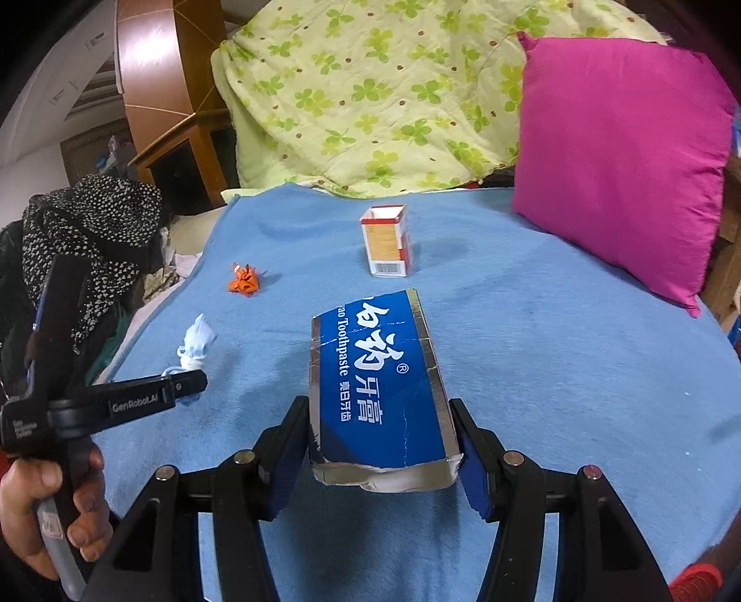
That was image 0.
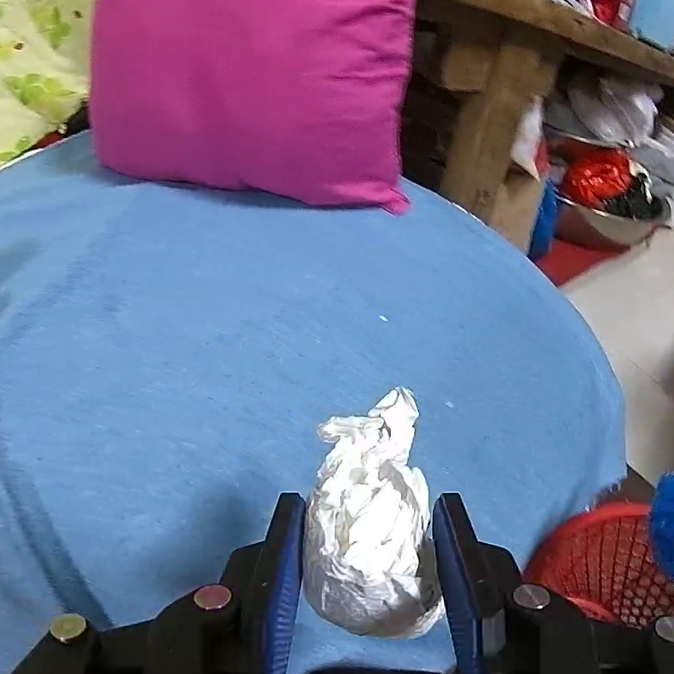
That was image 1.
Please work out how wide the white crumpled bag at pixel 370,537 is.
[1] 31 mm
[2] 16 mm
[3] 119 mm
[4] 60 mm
[1]
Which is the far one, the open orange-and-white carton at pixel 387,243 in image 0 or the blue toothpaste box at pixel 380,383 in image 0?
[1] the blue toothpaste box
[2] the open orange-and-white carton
[2]
